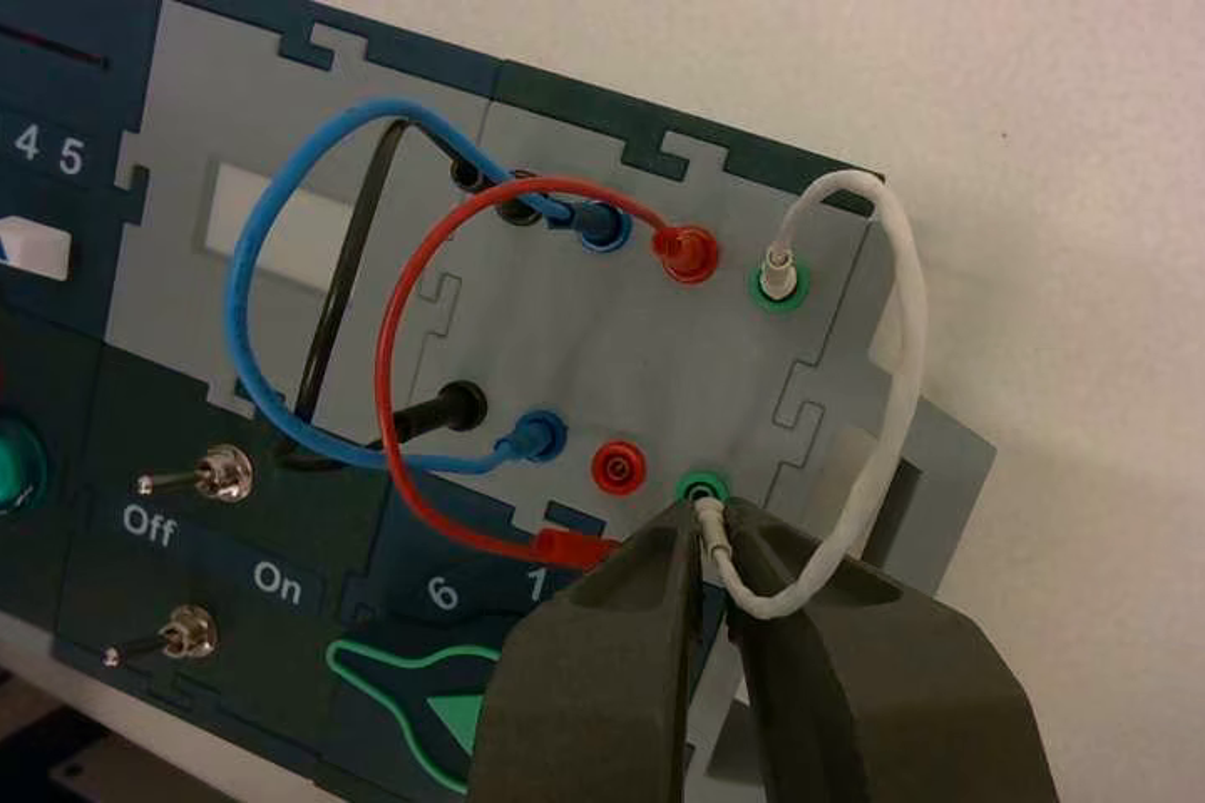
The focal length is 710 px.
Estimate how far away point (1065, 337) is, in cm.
23.8
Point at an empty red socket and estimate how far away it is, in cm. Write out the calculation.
Location: (616, 467)
Edge pixels: (619, 440), (619, 496)
Size in pixels = 496 - 440 = 56 px
Real size ≈ 1.4 cm
Depth = focal length × real size / size in pixels = 710 × 1.4 / 56 = 17.7 cm
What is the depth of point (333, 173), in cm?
18.8
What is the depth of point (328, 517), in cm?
20.2
